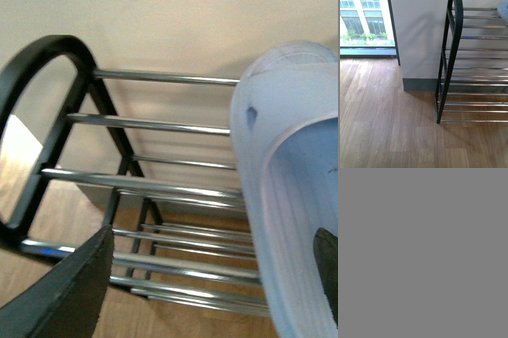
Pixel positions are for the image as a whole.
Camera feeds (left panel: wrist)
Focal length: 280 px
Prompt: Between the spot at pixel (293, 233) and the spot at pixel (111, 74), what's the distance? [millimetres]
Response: 209

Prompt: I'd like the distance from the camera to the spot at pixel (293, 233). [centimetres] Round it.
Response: 16

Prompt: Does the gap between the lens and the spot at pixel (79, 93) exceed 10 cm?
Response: Yes

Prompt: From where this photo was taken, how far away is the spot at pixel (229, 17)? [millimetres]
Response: 247

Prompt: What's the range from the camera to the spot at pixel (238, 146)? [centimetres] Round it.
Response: 19

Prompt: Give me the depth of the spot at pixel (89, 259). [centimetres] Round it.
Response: 8

